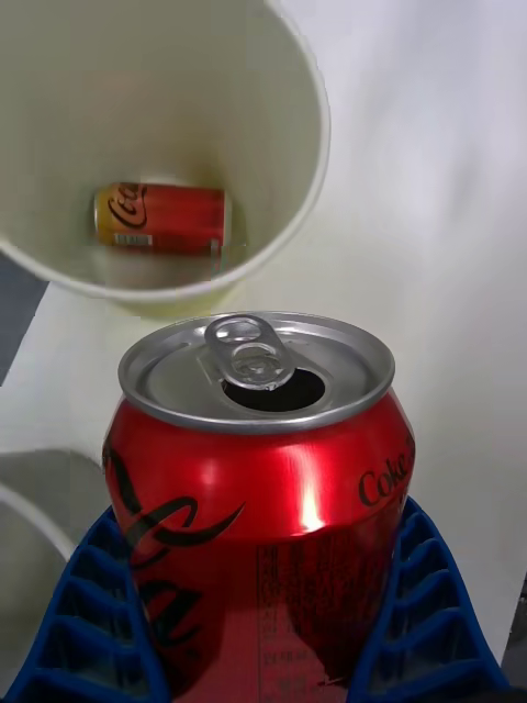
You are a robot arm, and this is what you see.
Measure how far the spot at pixel (x=461, y=486) and the spot at pixel (x=343, y=60) are from each other.
(A) 352 mm
(B) 524 mm
(C) 159 mm
(D) 236 mm
=> B
Measure how far the green bin at (x=307, y=166) and the spot at pixel (x=22, y=118) are from each other.
(A) 195 mm
(B) 95 mm
=> A
Measure how far the spot at pixel (x=464, y=53) and the spot at pixel (x=260, y=196) are from each other.
(A) 395 mm
(B) 197 mm
=> A
